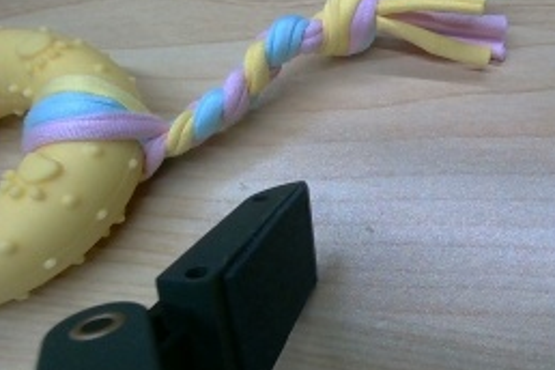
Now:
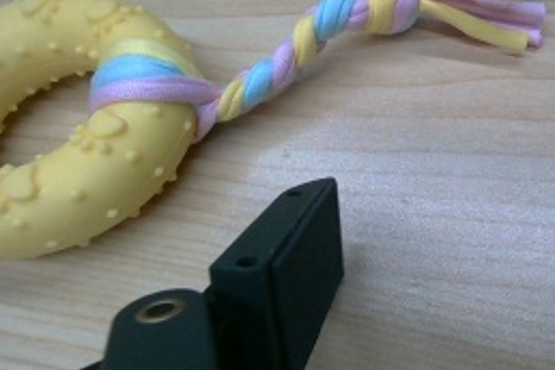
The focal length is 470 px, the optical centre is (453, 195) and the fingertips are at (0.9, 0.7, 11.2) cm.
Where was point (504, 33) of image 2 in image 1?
[466, 48]
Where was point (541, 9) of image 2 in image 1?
[502, 22]
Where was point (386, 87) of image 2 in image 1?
[346, 110]
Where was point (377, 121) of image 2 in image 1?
[339, 146]
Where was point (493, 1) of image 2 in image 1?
[453, 16]
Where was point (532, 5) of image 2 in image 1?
[492, 18]
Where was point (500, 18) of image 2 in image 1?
[460, 33]
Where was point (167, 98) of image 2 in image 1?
[108, 136]
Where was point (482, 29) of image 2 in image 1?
[443, 45]
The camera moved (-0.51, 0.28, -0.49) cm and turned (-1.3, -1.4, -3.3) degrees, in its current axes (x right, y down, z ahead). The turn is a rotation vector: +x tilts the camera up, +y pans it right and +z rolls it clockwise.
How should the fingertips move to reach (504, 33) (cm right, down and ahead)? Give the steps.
Same point in image 1: (466, 48)
Lens distortion: small
With the camera's turn undone = (466, 48) rotated by (1.3, 1.4, 3.3) degrees = (486, 37)
Parallax in x = 486 - 504 = -18 px
Pixels from centre = 486 - 453 = 33 px
Depth = (focal length * move right - pixels from centre * move ahead) / parallax = (470 * (-0.51) - 33 * (-0.49)) / (-18) = (-239.7 - (-16.17)) / (-18) = -223.53 / (-18) = 12.4 cm
Right of the camera = (x - centre x) * depth / focal length = (504 - 453) * 12.4 / 470 = 1.3 cm
Down from the camera = (y - centre y) * depth / focal length = (33 - 195) * 12.4 / 470 = -4.3 cm
From the fingertips = (right, down, depth) - fingertips = (1.3, -4.3, 12.4) - (0.9, 0.7, 11.2) = (0.4, -5.0, 1.2) cm
If I closed now, would that point be between the fingertips? no
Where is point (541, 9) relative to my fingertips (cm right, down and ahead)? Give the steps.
Same point in image 1: (502, 22)
Lens distortion: small
With the camera's turn undone = (502, 22) rotated by (1.3, 1.4, 3.3) degrees = (524, 13)
Parallax in x = 524 - 541 = -17 px
Pixels from centre = 524 - 453 = 71 px
Depth = (focal length * move right - pixels from centre * move ahead) / parallax = (470 * (-0.51) - 71 * (-0.49)) / (-17) = (-239.7 - (-34.79)) / (-17) = -204.91 / (-17) = 12.1 cm
Right of the camera = (x - centre x) * depth / focal length = (541 - 453) * 12.1 / 470 = 2.3 cm
Down from the camera = (y - centre y) * depth / focal length = (9 - 195) * 12.1 / 470 = -4.8 cm
From the fingertips = (right, down, depth) - fingertips = (2.3, -4.8, 12.1) - (0.9, 0.7, 11.2) = (1.4, -5.5, 0.9) cm
If I closed now, would that point be between the fingertips? no
